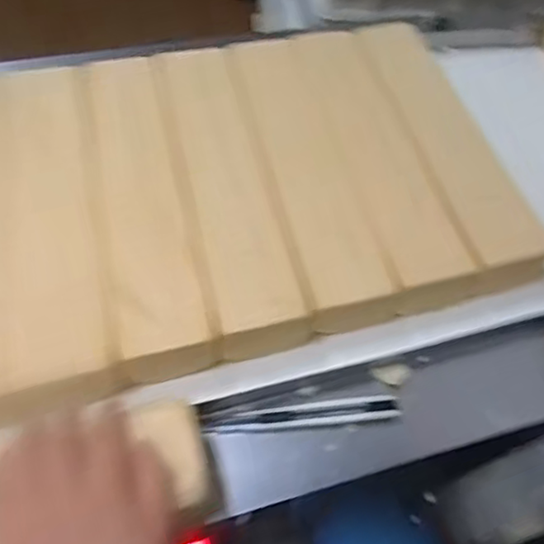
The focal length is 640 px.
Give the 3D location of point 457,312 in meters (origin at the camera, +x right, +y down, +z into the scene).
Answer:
(0.167, 0.036, 0.562)

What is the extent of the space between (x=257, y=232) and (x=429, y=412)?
21.0 centimetres

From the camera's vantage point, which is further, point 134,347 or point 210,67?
point 210,67

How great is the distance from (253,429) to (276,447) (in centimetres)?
2.2

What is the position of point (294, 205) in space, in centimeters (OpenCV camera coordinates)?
(2.1, -6.2, 58.4)

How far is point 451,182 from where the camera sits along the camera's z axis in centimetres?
59.3

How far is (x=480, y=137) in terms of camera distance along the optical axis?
2.006ft

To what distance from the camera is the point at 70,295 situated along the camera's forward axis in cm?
52.3

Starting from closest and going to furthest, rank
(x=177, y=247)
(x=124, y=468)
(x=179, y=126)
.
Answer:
1. (x=124, y=468)
2. (x=177, y=247)
3. (x=179, y=126)

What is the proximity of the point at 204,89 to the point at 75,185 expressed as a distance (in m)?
0.17

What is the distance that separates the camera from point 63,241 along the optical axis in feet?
1.79

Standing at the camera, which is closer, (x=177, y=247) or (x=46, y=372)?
(x=46, y=372)

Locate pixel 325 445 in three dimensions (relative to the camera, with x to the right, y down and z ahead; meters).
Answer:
(0.043, 0.134, 0.510)

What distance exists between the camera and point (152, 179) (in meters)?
0.59

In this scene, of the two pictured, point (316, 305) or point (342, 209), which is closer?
point (316, 305)

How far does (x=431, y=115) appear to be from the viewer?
638mm

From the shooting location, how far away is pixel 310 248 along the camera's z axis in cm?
55.5

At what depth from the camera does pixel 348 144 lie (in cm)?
62.7

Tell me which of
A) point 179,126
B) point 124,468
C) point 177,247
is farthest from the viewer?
point 179,126

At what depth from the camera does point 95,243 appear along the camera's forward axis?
1.784ft

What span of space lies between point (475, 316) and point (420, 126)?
205 mm

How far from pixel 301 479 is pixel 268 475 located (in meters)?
0.03

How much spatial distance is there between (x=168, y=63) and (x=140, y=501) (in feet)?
1.49
